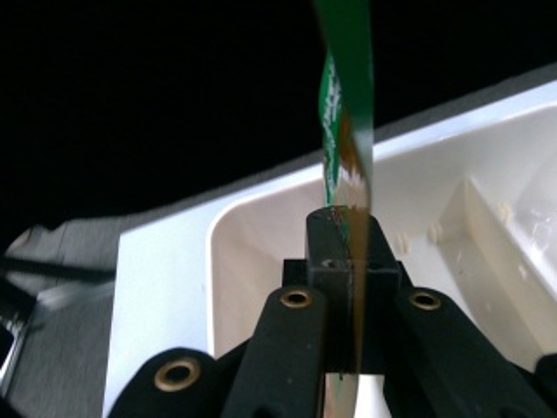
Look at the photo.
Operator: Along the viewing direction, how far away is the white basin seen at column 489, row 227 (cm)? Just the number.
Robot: 22.5
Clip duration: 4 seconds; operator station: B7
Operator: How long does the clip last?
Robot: The clip lasts 4 seconds.
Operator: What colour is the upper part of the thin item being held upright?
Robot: The upper part of it is green.
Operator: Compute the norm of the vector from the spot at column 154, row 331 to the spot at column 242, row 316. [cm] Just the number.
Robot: 11.3
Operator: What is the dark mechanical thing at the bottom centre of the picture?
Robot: A robot gripper
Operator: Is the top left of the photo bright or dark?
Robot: The top left of the photo is very dark, almost completely black.
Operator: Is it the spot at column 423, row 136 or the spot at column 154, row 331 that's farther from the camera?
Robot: spot at column 423, row 136
